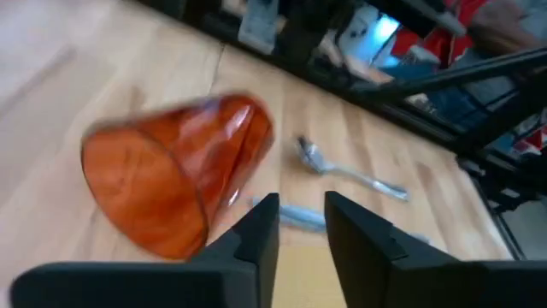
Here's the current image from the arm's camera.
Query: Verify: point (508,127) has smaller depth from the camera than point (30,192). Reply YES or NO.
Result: NO
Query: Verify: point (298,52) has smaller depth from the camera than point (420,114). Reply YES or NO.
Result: YES
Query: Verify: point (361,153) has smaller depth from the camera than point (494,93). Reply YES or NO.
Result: YES
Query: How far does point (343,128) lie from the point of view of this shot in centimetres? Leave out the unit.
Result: 39.0
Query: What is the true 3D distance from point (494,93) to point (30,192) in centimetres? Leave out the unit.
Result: 135.4
